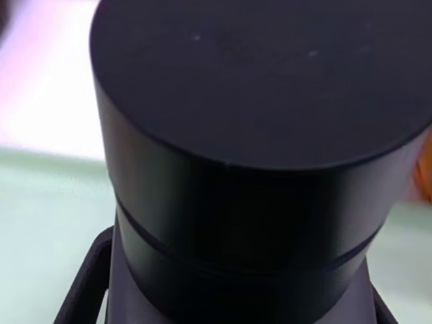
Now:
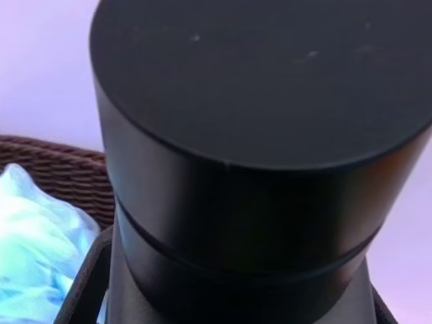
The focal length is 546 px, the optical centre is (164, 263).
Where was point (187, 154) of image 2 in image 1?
on the gripper
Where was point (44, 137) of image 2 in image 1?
out of view
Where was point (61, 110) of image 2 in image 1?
out of view
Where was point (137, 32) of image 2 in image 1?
on the gripper
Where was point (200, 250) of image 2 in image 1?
on the gripper
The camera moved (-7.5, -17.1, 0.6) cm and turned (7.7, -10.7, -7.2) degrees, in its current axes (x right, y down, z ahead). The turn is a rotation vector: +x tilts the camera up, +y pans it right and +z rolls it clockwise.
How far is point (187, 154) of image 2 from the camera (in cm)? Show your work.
In image 1: it moves with the camera, so can't triangulate
Depth by eye ≈ 4.8 cm
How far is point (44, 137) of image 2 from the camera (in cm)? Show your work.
In image 1: out of view, so can't triangulate
Depth by eye ≈ 43.7 cm
